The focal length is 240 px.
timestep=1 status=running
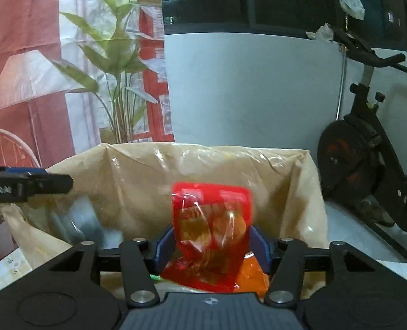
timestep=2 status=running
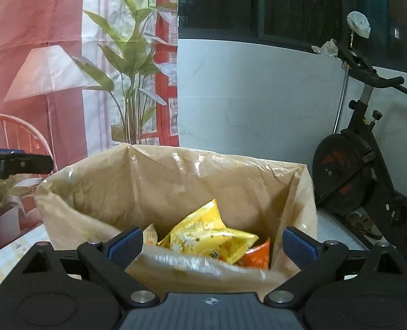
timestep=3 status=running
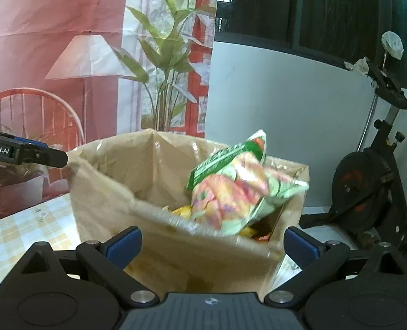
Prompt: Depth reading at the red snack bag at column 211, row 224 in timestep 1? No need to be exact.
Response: 13 cm

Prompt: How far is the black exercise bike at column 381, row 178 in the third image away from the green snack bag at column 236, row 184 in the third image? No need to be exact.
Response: 108 cm

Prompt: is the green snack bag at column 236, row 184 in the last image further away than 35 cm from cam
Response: Nope

